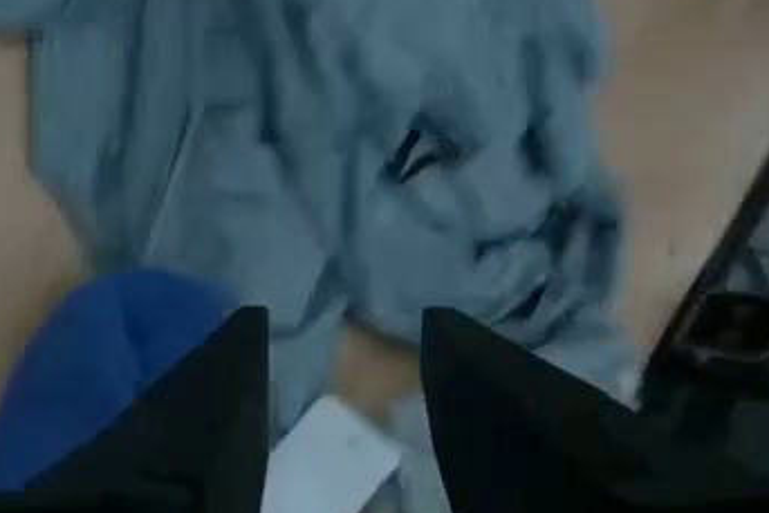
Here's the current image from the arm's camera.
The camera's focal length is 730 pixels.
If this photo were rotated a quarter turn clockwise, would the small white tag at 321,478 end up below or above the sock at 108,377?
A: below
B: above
A

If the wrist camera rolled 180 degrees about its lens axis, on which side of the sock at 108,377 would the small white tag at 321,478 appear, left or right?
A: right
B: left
B

